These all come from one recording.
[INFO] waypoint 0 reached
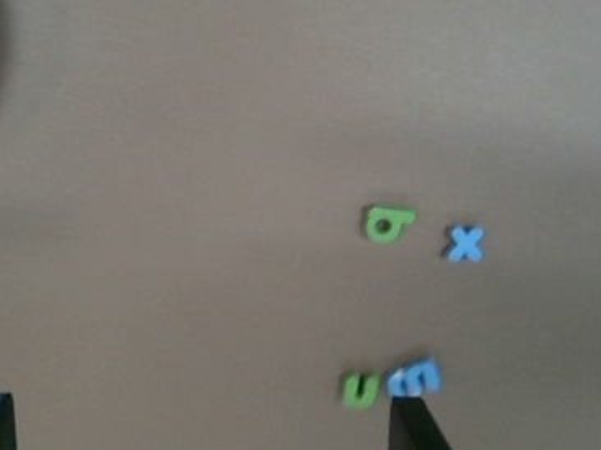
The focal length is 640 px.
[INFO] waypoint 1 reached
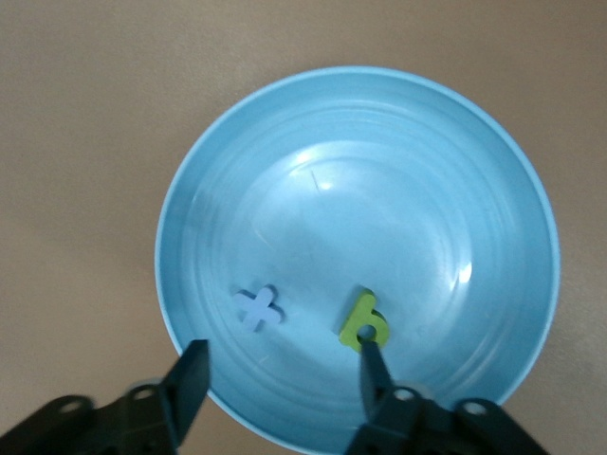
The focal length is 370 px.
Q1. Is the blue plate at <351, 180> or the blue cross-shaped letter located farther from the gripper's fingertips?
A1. The blue plate.

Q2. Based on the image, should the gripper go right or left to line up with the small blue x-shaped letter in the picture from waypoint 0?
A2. Right.

